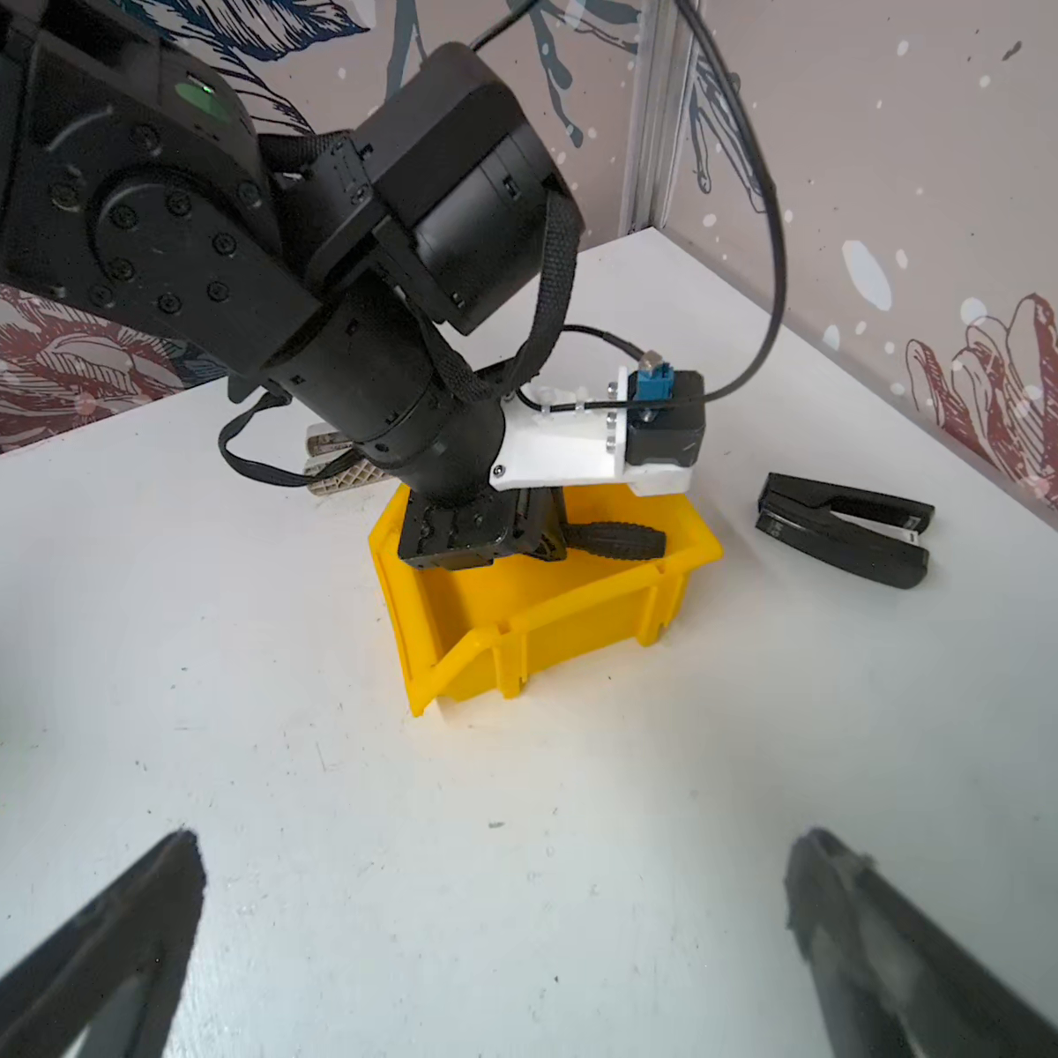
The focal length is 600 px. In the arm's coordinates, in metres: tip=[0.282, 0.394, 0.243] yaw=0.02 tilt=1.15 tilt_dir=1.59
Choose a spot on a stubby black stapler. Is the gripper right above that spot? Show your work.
Stubby black stapler: pixel (804, 509)
Where the gripper would land: (501, 978)
Offset right in the picture ~ 0.204 m
Offset up in the picture ~ 0.231 m
Picture right, in the arm's axes = (cos(yaw), sin(yaw)) = (cos(0.02), sin(0.02)) = (1.000, 0.020)
Picture up, in the arm's axes = (-sin(yaw), cos(yaw)) = (-0.020, 1.000)
Move = offset right * picture right + offset up * picture up = 0.204 * (1.000, 0.020) + 0.231 * (-0.020, 1.000) = (0.199, 0.235) m
New position = tip + move = (0.282, 0.394) + (0.199, 0.235) = (0.481, 0.629) m
Length of the move = sqrt(0.199**2 + 0.235**2) = 0.308 m
Lined up (within 0.02 m)? 0.308 >= 0.02, so no
